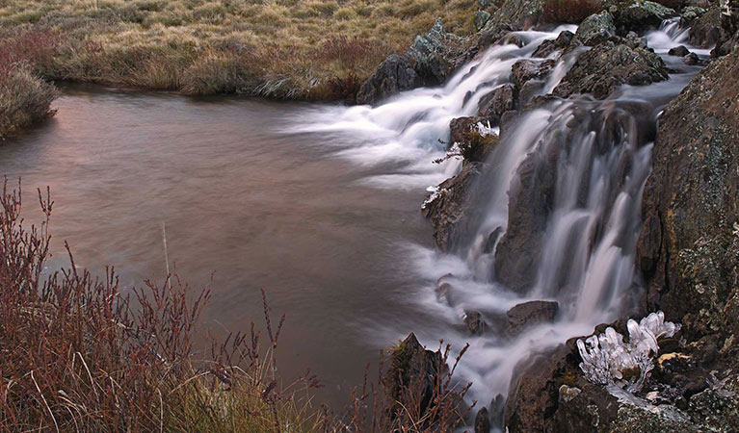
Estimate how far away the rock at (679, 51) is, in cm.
831.2
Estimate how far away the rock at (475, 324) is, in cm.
522.3
